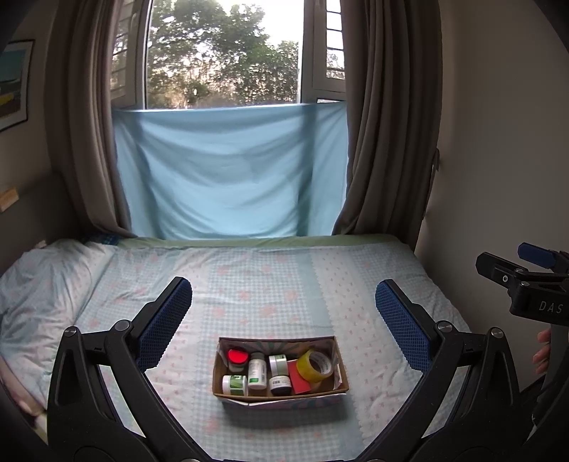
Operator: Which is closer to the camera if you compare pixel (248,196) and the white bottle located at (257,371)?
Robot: white bottle located at (257,371)
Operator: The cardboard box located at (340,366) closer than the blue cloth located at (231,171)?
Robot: Yes.
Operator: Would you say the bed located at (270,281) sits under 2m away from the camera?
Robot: Yes.
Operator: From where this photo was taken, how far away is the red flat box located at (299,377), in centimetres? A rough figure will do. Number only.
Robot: 46
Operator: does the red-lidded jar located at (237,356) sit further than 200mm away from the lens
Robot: Yes.
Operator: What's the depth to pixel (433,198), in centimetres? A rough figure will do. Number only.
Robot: 97
